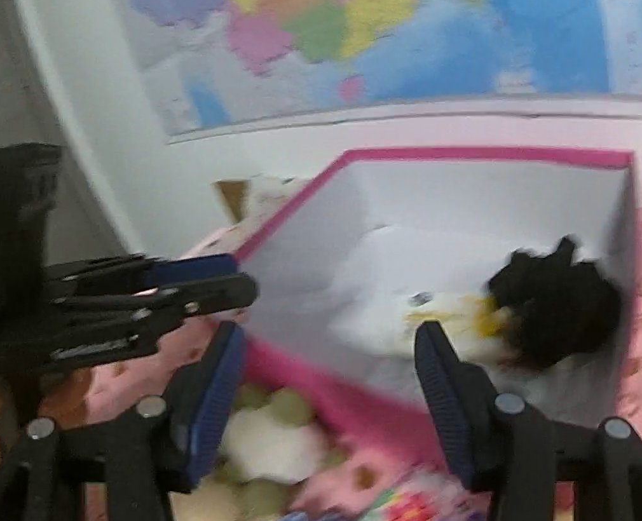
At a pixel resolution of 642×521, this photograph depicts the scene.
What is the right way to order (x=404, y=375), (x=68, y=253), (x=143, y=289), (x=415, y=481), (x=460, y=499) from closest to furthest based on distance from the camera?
(x=460, y=499), (x=415, y=481), (x=143, y=289), (x=404, y=375), (x=68, y=253)

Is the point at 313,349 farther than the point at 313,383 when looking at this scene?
Yes

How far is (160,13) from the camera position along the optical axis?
52.3cm

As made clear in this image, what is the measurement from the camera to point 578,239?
30.5cm

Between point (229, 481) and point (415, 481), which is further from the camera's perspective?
point (229, 481)

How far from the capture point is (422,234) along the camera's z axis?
16.70 inches

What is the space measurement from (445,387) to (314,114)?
1.422 feet

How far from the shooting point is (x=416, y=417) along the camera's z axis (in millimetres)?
167

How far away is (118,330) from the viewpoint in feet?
0.477

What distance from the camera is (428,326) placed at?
111 mm

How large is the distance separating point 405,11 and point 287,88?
20.3 cm

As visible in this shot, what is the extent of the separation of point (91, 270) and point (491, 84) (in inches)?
13.67

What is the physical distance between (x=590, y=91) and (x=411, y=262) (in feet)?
0.802

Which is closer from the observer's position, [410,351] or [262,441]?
[262,441]

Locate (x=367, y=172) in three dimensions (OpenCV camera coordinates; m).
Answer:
(0.051, -0.096, 0.419)

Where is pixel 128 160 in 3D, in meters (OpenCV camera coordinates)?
(-0.563, -0.283, 1.014)

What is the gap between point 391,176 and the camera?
40.4 centimetres

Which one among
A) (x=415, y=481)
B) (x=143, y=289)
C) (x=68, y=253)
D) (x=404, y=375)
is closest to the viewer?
(x=415, y=481)

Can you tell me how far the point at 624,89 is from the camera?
21.9cm

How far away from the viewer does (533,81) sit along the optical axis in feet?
0.888

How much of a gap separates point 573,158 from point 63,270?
14.95 inches

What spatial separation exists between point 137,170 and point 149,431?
1.107m

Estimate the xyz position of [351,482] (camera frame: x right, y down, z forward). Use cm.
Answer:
(2.0, 15.5, 24.0)
